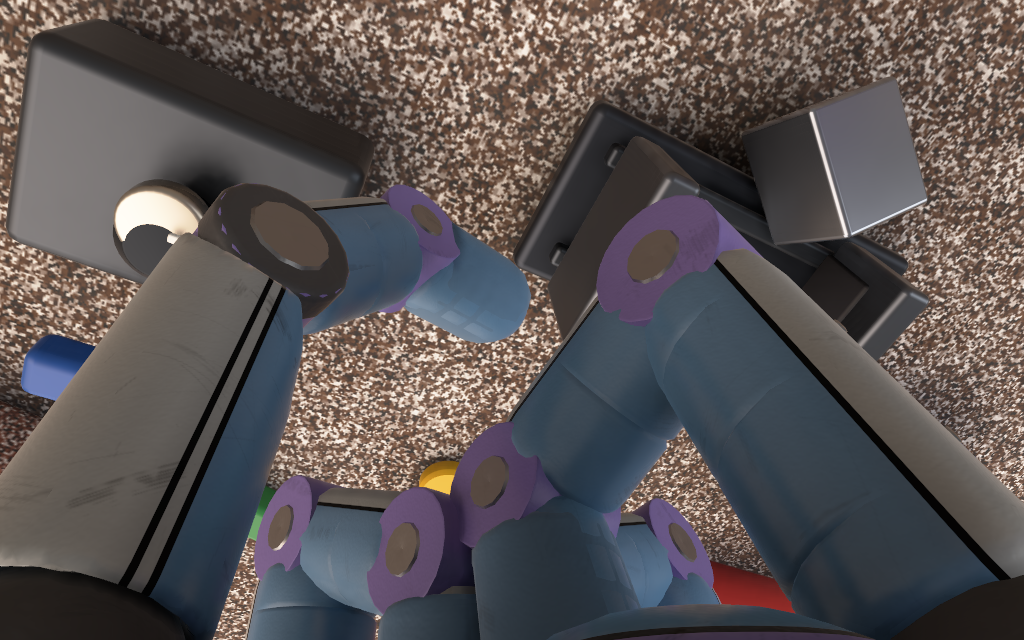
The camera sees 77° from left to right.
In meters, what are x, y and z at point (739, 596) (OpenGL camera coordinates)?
(0.183, -0.223, -0.519)

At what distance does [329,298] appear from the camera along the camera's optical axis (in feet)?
0.313

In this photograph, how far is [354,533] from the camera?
0.110 metres

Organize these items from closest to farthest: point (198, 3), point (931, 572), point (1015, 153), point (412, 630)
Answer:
point (931, 572) < point (412, 630) < point (198, 3) < point (1015, 153)

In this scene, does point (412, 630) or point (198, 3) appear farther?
point (198, 3)

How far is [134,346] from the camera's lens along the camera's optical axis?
0.230 ft

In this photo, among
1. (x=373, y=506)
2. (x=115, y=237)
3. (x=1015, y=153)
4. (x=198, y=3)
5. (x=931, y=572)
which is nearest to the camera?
(x=931, y=572)

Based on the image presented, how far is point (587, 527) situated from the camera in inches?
3.53

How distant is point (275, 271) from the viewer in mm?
89

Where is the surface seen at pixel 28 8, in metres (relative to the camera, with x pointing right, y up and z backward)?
(-0.224, 0.144, -0.298)

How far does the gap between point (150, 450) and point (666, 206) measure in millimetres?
73

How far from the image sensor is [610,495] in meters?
0.093

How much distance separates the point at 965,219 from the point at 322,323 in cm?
43.3

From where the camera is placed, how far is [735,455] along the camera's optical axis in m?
0.070

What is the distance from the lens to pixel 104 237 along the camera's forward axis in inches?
11.61

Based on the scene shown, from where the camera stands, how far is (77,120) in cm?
26.8

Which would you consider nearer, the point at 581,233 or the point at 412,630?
the point at 412,630

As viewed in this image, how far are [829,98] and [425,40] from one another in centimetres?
20.5

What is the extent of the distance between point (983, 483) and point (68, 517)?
0.252ft

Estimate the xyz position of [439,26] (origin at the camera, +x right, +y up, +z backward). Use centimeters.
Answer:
(-3.6, 14.5, -31.7)

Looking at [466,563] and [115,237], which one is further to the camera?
[115,237]

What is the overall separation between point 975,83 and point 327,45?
349 millimetres

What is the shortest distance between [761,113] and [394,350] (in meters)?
0.257
